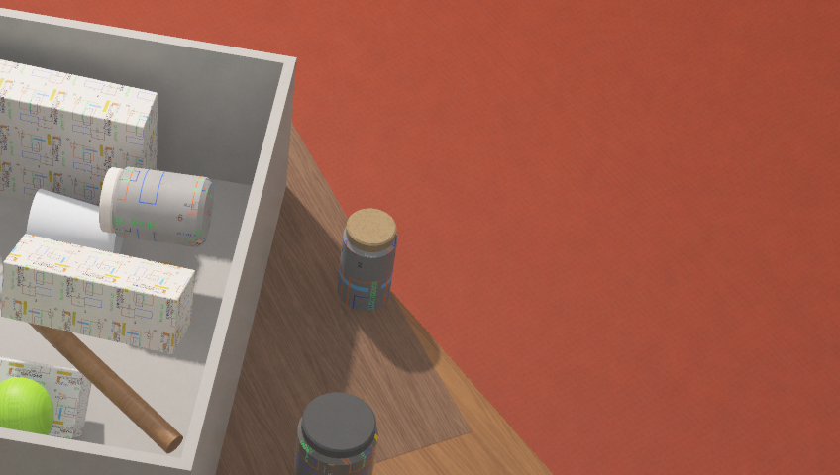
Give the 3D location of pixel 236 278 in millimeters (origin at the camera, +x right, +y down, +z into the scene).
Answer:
(-195, 44, 2286)

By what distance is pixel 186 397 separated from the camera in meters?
2.446

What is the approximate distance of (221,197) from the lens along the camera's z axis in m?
2.653

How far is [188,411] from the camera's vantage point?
95.79 inches

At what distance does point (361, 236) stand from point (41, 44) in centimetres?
44.5

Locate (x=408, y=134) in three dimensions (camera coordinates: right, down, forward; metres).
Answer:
(-0.019, -0.175, 3.654)

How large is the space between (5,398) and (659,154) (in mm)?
1684

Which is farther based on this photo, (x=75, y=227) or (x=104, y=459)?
(x=75, y=227)

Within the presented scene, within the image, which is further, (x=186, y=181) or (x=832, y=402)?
(x=832, y=402)

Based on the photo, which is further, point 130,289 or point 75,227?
point 75,227

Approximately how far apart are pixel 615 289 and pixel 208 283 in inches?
42.15

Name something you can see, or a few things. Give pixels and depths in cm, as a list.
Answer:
- box (97, 293): 226.8 cm

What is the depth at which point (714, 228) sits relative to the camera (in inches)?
140.96

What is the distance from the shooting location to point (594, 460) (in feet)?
10.624

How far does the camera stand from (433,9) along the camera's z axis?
12.689ft

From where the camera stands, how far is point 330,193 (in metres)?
2.680

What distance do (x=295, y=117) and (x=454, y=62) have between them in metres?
0.316

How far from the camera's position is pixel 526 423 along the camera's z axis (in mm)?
3272
